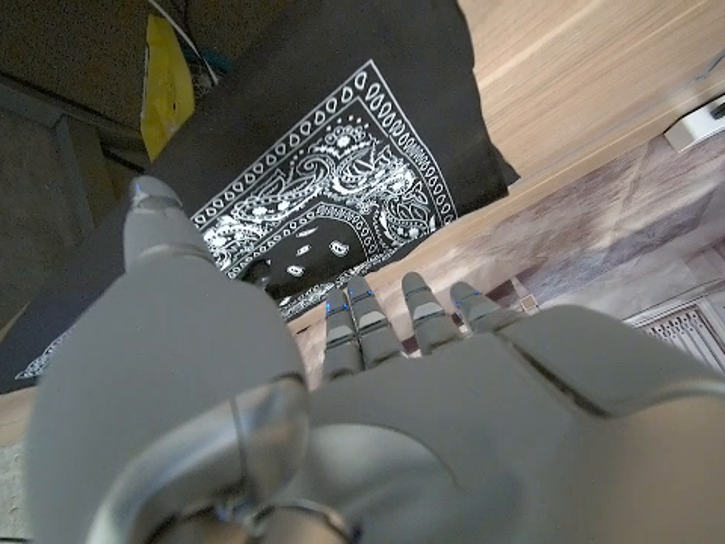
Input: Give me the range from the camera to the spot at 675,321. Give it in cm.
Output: Around 66.1cm.
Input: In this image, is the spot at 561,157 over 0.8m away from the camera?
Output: nope
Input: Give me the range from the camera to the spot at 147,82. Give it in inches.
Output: 40.4in.
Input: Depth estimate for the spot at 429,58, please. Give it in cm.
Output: About 19.3cm from the camera.
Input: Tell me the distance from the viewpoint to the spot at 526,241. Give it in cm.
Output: Maybe 78.2cm.
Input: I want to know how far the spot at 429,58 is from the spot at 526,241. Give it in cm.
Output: Straight line: 67.3cm.
